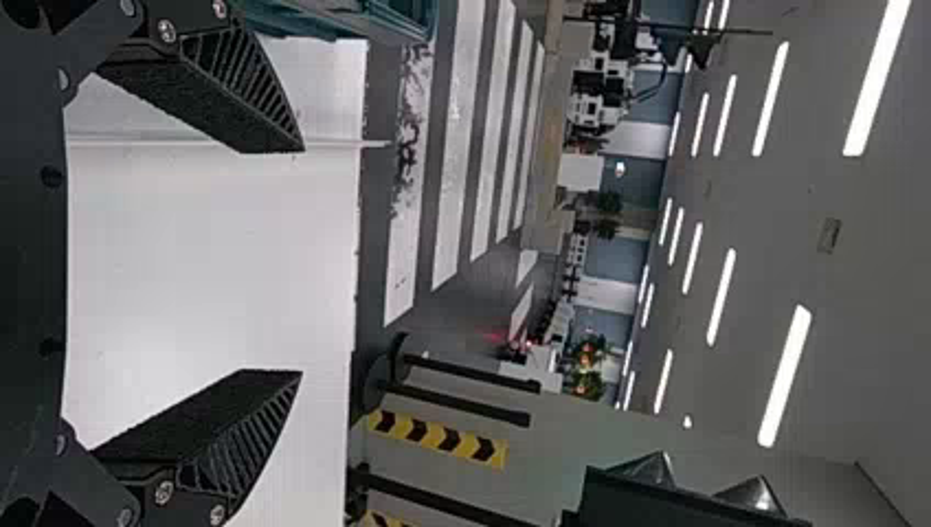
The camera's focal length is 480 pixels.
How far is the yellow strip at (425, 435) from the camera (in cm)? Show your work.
Physical size ≈ 79.5 cm
Opposite edges: (366, 420), (507, 456)
Apparent size = √((507 − 366)² + (456 − 420)²) = 146 px
Depth = focal length × physical size / apparent size = 480 × 79.5 / 146 = 261.4 cm
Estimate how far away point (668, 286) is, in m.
9.87
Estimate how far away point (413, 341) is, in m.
3.21
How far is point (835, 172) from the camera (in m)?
3.54
